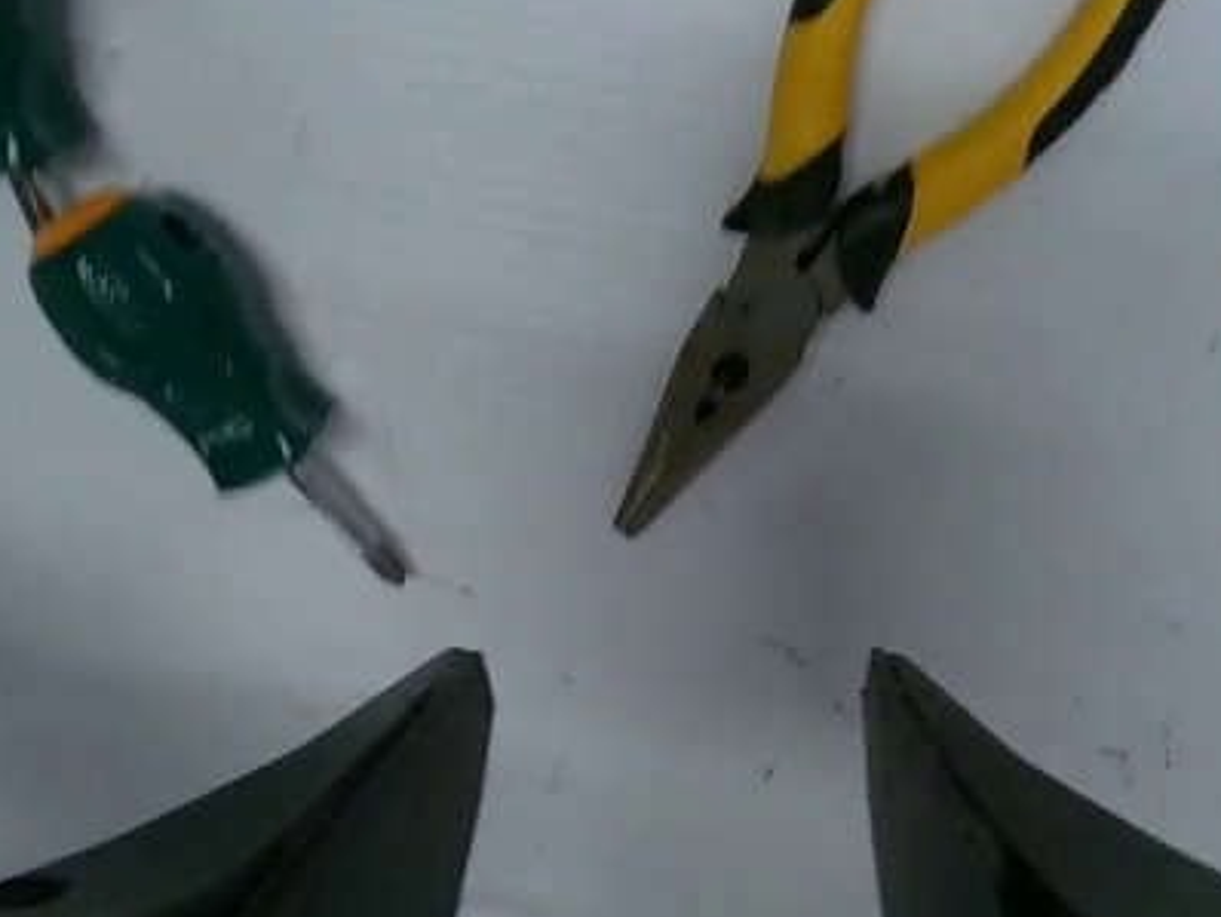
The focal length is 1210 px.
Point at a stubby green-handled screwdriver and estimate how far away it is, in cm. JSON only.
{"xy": [142, 295], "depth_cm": 21.8}
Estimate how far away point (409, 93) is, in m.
0.226
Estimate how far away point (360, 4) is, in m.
0.219
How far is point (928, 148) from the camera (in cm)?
22.4
